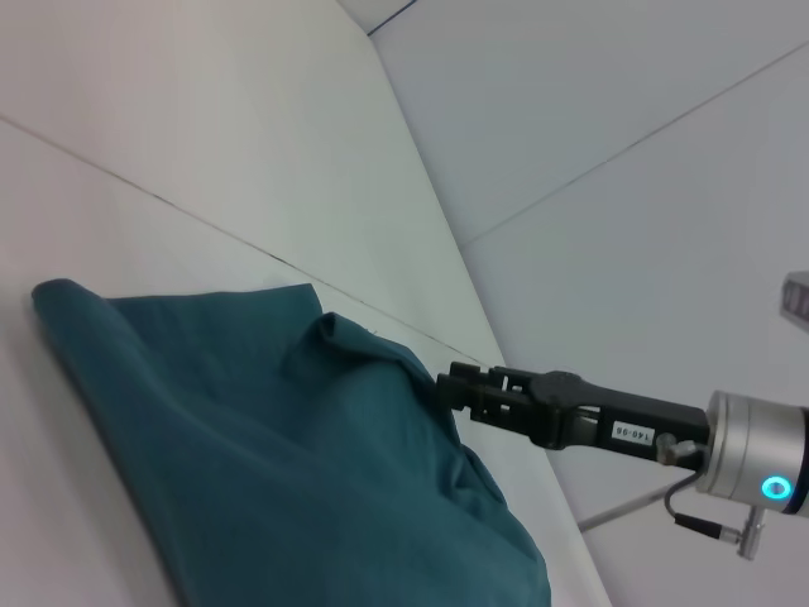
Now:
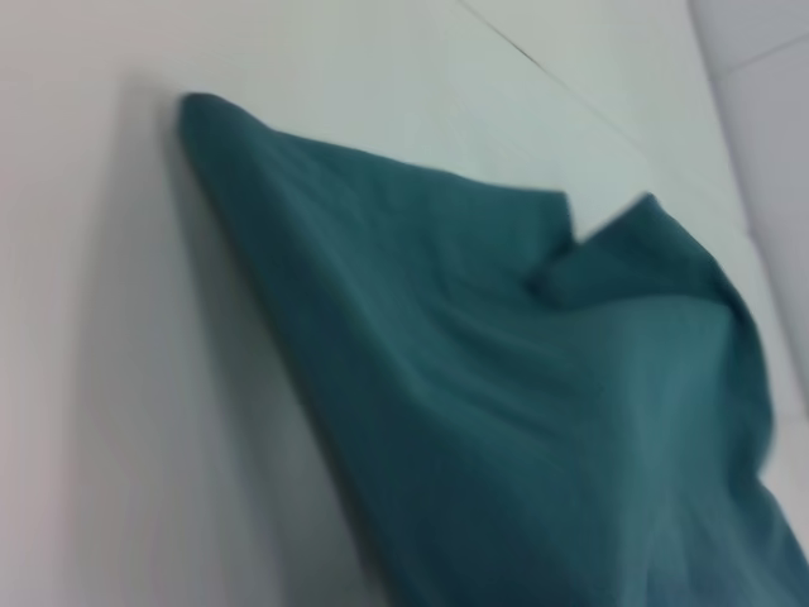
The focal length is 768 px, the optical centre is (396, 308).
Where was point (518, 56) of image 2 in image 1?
[274, 260]
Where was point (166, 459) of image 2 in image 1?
out of view
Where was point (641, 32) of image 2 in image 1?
[389, 220]
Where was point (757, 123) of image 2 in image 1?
[499, 282]
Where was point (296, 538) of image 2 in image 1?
out of view
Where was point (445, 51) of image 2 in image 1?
[204, 269]
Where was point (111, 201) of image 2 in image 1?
out of view
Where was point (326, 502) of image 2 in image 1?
out of view
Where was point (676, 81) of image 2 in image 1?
[426, 255]
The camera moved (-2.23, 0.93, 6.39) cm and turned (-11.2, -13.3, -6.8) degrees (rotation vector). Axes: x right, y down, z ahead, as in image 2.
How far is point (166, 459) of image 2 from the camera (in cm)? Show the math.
Same point in image 1: out of view, so can't triangulate
Depth ≈ 19.1 cm
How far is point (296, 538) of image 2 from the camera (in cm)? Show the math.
Same point in image 1: out of view, so can't triangulate
Depth ≈ 21.5 cm
